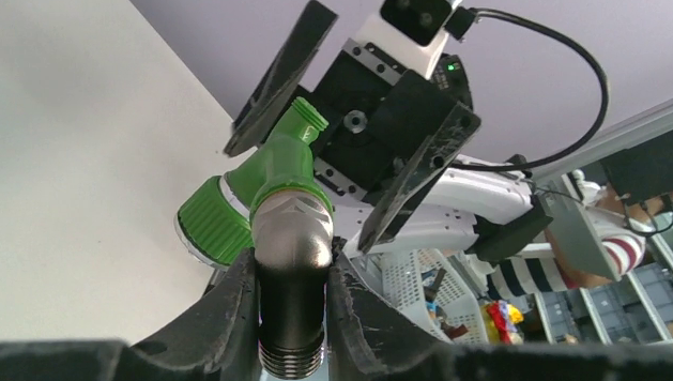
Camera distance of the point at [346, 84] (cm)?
The point at [346, 84] sits about 33 centimeters away.
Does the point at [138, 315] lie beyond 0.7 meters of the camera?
No.
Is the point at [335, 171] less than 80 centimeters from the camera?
Yes.
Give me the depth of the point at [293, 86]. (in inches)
Estimated at 11 inches.
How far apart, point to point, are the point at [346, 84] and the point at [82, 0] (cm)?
Close to 49 centimeters.
